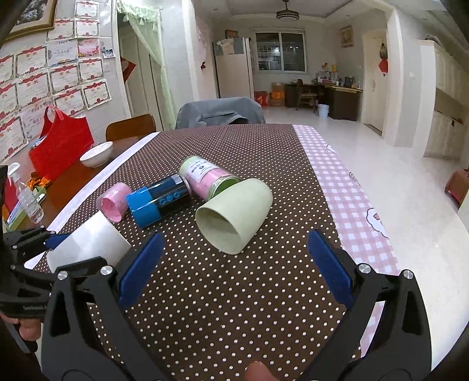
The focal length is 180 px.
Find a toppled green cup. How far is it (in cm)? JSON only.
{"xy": [234, 217], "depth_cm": 20.8}
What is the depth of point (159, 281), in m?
0.21
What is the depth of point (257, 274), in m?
0.21
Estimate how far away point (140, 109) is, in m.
2.12
